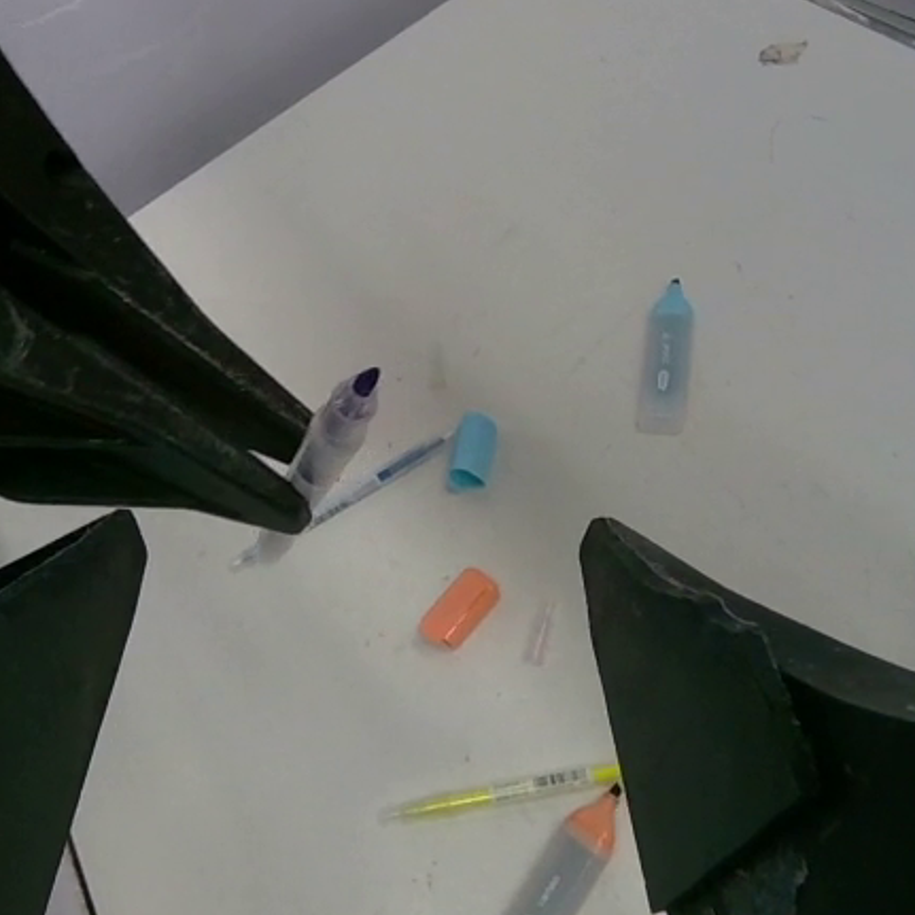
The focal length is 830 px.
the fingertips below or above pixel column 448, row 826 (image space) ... above
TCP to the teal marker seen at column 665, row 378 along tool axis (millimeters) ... 239
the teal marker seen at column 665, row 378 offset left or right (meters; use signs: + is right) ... +0.154
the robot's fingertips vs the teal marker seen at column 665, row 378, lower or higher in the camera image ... lower
